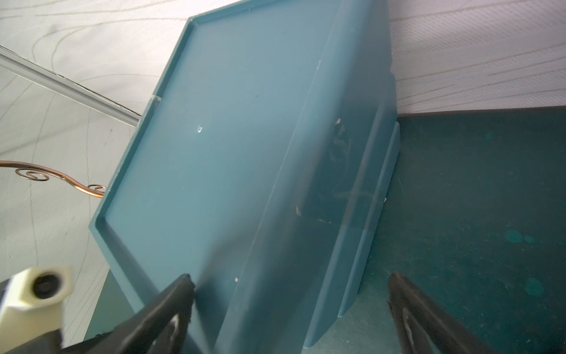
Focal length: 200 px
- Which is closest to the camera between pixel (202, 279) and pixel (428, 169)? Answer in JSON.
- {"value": "pixel (202, 279)"}
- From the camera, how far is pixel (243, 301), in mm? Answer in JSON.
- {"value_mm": 78}
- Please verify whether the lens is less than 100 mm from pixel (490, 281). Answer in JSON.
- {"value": false}
